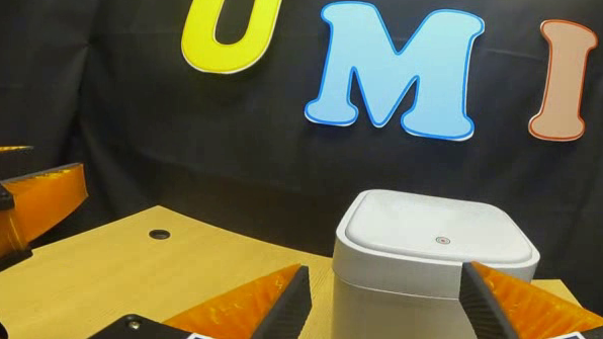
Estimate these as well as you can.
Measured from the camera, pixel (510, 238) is 273 mm away.
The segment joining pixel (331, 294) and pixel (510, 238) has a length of 359 mm.
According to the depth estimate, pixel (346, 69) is 630 mm from the camera.
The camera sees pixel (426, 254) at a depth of 244 mm.
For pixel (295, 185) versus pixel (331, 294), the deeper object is pixel (295, 185).
